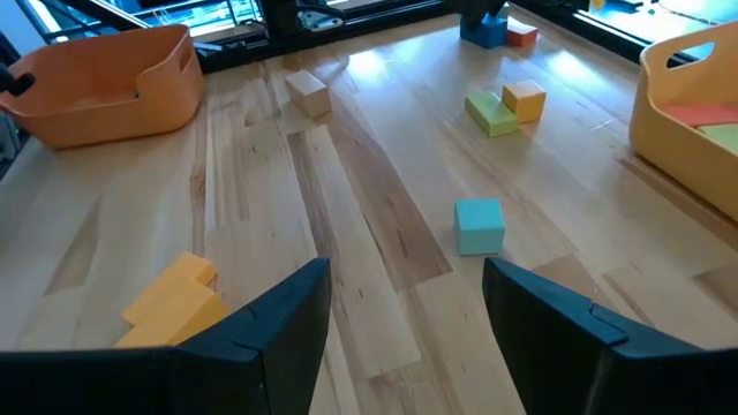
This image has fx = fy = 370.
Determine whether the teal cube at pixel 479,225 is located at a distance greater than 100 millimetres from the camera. yes
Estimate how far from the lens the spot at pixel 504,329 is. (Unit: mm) 91
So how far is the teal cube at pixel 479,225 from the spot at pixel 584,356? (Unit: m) 0.190
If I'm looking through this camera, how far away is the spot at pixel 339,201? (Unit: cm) 32.3
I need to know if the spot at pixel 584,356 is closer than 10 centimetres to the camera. yes
